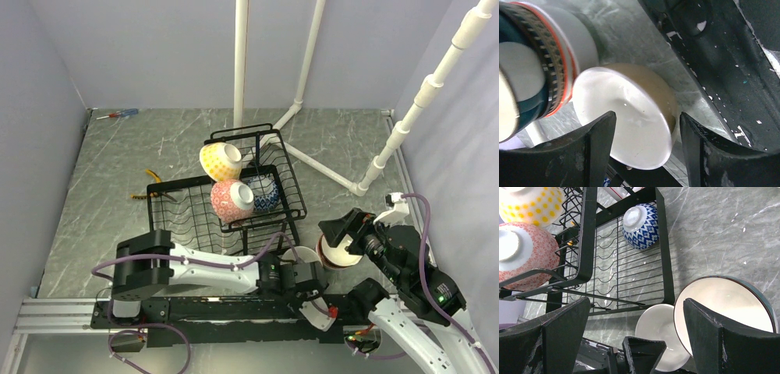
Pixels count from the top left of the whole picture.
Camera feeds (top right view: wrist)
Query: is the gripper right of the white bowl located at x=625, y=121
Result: yep
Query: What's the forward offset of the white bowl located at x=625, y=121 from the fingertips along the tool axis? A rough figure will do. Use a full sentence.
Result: Along the tool axis, the white bowl located at x=625, y=121 sits beyond the tool tip by 3 centimeters.
